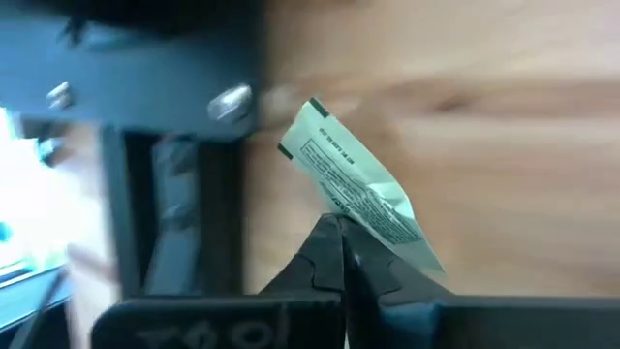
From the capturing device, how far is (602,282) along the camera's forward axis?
74mm

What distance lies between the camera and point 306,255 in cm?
7.4

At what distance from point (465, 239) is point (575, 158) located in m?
0.032

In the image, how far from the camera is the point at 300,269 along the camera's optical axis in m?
0.068

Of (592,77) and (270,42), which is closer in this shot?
(592,77)

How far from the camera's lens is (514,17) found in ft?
0.234

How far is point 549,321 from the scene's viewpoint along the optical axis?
0.110 feet

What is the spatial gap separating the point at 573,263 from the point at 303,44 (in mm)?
93

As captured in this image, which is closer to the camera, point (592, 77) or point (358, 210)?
point (592, 77)

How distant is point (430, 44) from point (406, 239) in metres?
0.053

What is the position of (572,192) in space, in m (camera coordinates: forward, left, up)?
(0.073, -0.061, -0.004)

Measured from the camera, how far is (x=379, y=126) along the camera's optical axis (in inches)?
3.59

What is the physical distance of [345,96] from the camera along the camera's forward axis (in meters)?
0.094

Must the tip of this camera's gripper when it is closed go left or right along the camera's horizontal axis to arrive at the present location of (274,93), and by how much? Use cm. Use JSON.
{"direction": "left", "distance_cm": 2.2}

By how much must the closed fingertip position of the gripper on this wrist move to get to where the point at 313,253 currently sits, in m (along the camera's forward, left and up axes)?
(-0.034, 0.010, 0.001)

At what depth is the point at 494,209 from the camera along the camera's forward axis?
81 mm

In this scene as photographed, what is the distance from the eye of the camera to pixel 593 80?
67 millimetres

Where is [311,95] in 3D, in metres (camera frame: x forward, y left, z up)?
(0.100, 0.000, 0.026)

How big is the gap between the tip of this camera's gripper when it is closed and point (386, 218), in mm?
24

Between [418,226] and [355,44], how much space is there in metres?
0.056

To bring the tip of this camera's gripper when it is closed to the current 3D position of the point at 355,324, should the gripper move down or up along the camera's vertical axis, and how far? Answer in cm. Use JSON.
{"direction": "down", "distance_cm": 1.8}

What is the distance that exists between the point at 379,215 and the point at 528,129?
0.139 ft

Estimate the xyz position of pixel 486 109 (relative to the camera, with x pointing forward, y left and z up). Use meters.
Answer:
(0.078, -0.043, 0.017)
